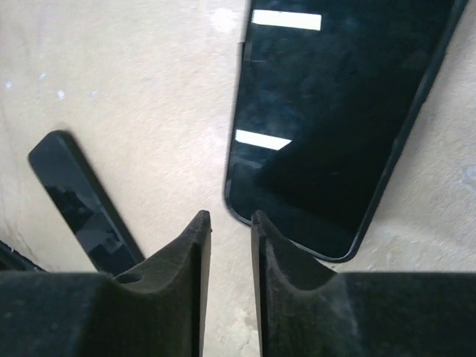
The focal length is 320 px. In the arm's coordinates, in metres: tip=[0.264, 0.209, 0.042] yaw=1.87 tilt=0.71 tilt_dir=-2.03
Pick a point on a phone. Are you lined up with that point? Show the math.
Phone: at (343, 56)
Going straight down, the gripper lands at: (256, 196)
Gap right in the image ≈ 0.035 m
Gap up in the image ≈ 0.069 m
Image right, in the arm's axes = (cos(yaw), sin(yaw)) = (cos(1.87), sin(1.87)) = (-0.295, 0.956)
Image up, in the arm's axes = (-sin(yaw), cos(yaw)) = (-0.956, -0.295)
Move = gap right · image right + gap up · image up = 0.035 · (-0.295, 0.956) + 0.069 · (-0.956, -0.295) = (-0.076, 0.013) m
New position = tip + move = (0.264, 0.209) + (-0.076, 0.013) = (0.188, 0.222) m
Distance to move = √((-0.076)² + 0.013²) = 0.077 m
Lined up (within 0.02 m)? 0.077 ≥ 0.02, so no
